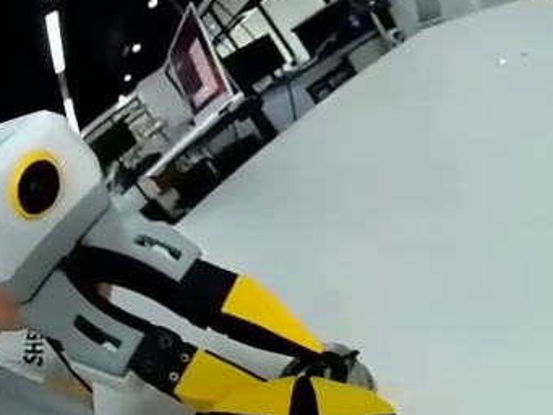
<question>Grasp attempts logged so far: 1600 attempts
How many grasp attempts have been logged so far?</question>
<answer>1600 attempts</answer>
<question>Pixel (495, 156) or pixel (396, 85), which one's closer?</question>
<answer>Pixel (495, 156)</answer>
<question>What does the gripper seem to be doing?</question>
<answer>Gripping a small round object</answer>
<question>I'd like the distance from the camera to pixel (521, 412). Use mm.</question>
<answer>81 millimetres</answer>
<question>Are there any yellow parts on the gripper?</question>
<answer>Yes, its fingertips are yellow.</answer>
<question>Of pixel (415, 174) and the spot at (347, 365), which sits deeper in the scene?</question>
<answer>Pixel (415, 174)</answer>
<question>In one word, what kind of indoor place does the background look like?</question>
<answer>Office</answer>
